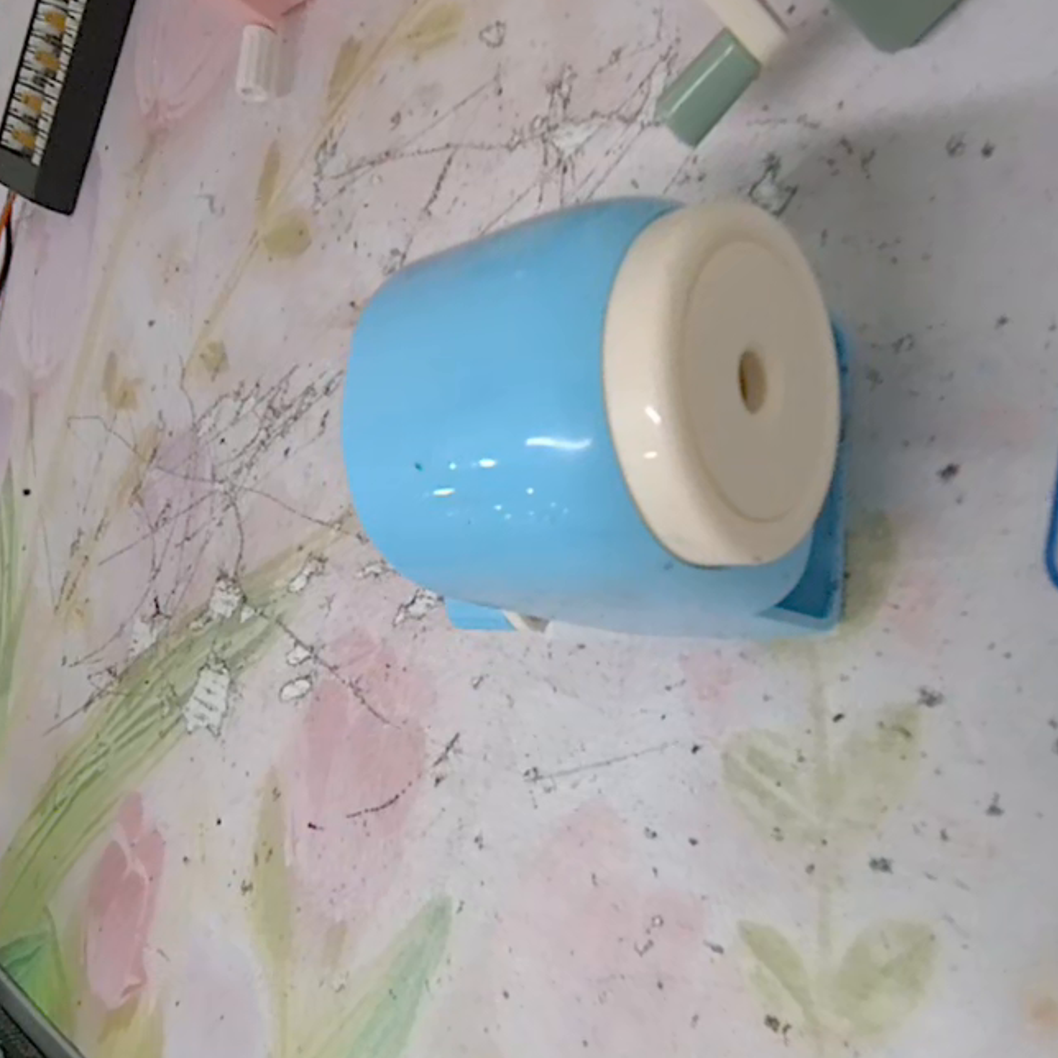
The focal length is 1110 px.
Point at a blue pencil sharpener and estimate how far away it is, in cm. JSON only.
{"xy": [588, 380], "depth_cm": 14.8}
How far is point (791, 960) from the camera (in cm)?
20.5
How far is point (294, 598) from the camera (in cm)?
33.3
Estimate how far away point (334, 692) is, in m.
0.31
